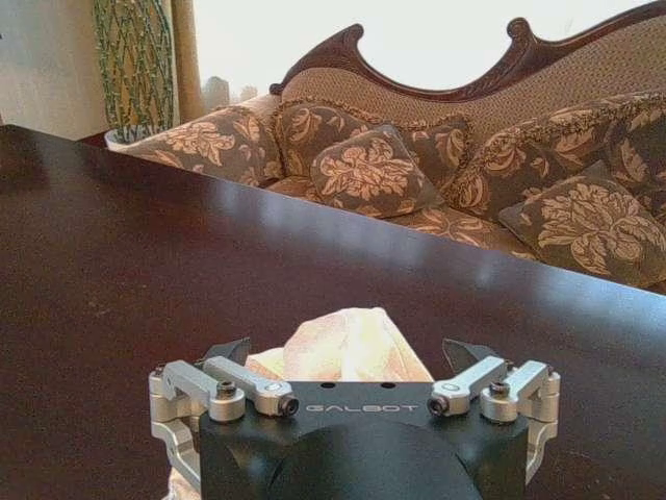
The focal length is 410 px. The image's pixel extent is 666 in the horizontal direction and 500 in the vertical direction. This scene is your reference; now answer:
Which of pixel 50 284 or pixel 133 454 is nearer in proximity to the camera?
pixel 133 454

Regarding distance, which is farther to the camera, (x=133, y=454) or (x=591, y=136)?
(x=591, y=136)

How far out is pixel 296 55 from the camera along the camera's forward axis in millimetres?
2173

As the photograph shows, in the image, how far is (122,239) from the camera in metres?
0.383

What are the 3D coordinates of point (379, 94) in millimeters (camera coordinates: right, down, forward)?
(196, -595, 1526)

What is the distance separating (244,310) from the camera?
1.035 ft

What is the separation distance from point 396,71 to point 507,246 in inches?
32.60

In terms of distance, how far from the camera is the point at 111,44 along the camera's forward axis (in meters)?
1.657

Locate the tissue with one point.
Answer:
(349, 342)

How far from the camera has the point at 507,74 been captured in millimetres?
1390

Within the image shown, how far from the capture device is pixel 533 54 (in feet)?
4.392

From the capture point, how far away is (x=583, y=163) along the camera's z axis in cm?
117.8

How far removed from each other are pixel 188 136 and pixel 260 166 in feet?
0.857

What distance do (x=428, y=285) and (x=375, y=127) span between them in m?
1.142

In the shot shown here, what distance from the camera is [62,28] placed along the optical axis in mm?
2114

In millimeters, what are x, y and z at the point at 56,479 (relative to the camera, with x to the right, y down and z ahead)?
(-134, 112, 200)

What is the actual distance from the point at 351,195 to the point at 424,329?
93.9 cm

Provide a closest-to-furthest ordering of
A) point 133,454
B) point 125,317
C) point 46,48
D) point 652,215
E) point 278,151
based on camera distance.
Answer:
1. point 133,454
2. point 125,317
3. point 652,215
4. point 278,151
5. point 46,48
